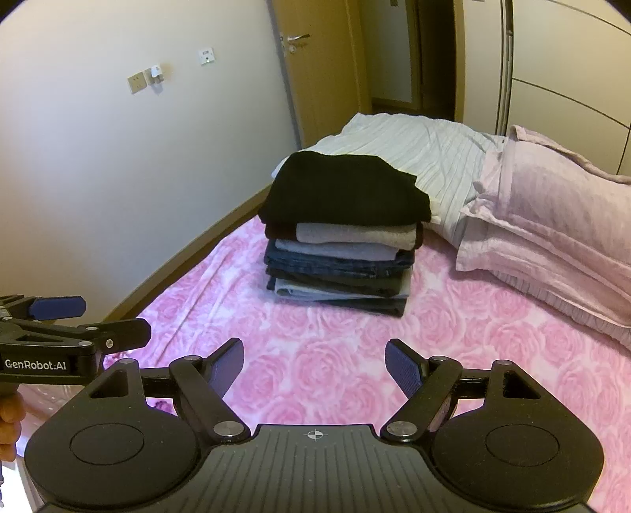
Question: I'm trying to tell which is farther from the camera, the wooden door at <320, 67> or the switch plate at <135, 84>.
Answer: the wooden door

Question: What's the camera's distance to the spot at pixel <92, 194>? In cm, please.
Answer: 102.3 centimetres

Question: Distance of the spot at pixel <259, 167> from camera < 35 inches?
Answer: no

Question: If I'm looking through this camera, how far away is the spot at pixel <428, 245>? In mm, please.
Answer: 697 millimetres

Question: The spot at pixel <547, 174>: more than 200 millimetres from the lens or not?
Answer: yes

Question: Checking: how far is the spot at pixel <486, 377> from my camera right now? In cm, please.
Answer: 7.8 centimetres

